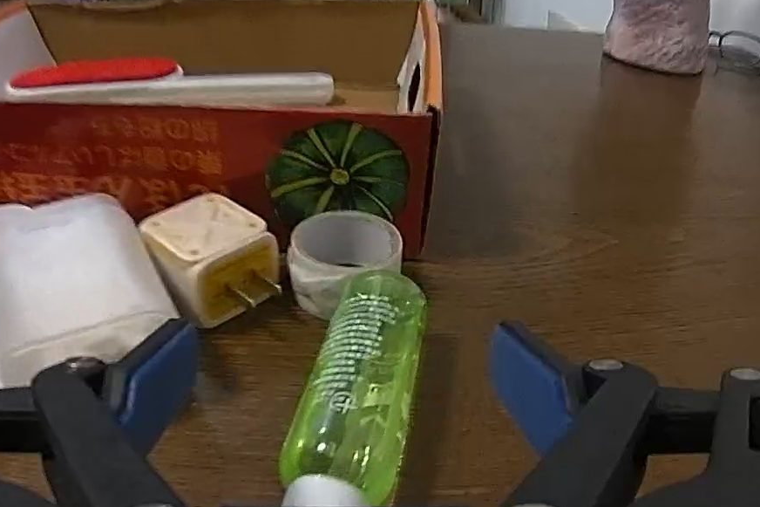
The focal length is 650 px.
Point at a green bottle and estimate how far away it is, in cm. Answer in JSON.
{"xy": [363, 379], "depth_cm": 18.0}
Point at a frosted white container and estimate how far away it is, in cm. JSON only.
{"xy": [66, 283], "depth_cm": 20.4}
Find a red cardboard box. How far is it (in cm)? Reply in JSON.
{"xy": [136, 178], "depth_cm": 28.6}
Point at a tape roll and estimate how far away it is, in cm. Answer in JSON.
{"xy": [345, 248], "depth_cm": 26.2}
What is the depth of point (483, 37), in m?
0.653
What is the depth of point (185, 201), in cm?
28.9
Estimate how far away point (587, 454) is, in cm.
6.8
